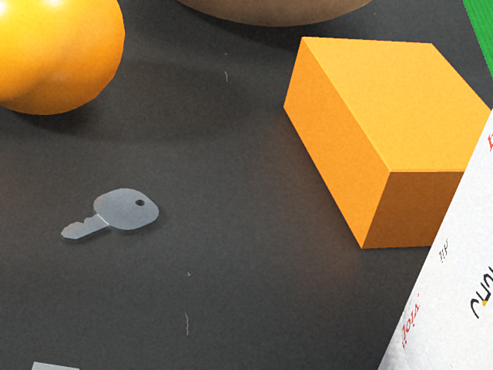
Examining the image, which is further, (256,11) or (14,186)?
(256,11)

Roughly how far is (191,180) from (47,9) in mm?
92

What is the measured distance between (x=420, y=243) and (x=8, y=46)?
187mm

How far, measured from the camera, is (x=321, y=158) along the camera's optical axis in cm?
37.4

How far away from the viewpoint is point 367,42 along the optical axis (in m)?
0.402

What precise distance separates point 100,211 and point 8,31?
0.264 feet

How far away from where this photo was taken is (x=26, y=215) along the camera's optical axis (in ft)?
1.033

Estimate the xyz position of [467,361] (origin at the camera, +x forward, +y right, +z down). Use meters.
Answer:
(0.211, 0.057, 0.046)

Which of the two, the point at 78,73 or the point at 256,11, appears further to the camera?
the point at 256,11

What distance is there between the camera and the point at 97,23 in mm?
339

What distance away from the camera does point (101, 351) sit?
10.60 inches

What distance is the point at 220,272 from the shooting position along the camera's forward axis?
0.311 meters

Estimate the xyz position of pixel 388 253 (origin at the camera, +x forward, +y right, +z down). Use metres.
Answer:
(0.340, 0.059, 0.029)

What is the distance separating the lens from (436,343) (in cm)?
22.2

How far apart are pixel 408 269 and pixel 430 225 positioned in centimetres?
2.1

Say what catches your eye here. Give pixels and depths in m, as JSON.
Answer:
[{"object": "box", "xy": [385, 133], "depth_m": 0.335}]

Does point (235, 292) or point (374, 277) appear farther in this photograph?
point (374, 277)

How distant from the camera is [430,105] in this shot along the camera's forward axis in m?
0.362
